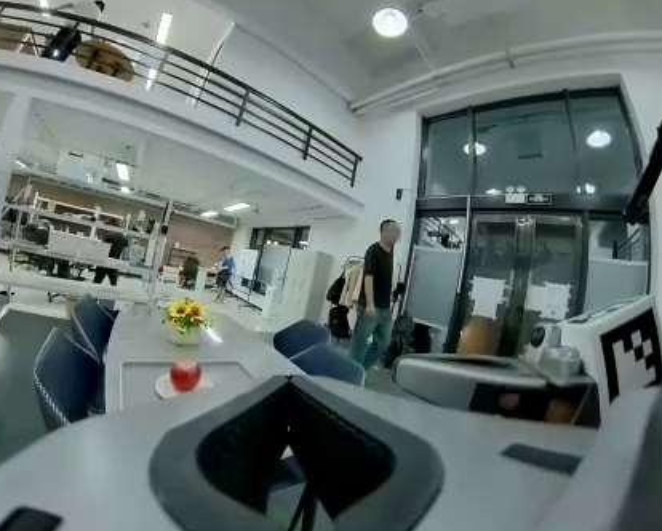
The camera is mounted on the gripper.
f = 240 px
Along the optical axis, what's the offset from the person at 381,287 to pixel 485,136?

Around 2.3ft deeper.

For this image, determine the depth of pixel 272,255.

20.4ft or so.

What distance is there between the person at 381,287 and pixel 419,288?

Roughly 4.5ft.

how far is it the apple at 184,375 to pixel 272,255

Just about 19.3ft.

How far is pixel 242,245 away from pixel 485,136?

Approximately 20.1ft.

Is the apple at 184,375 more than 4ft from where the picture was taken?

No

